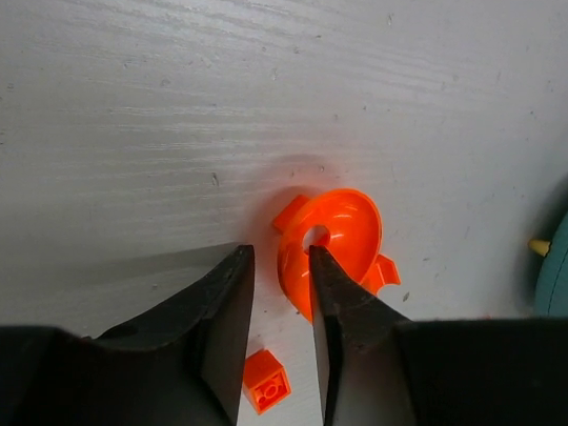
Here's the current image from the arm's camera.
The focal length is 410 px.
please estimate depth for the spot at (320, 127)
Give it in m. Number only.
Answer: 0.151
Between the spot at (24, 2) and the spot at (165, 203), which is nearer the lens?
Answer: spot at (24, 2)
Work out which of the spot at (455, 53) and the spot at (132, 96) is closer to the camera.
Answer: spot at (132, 96)
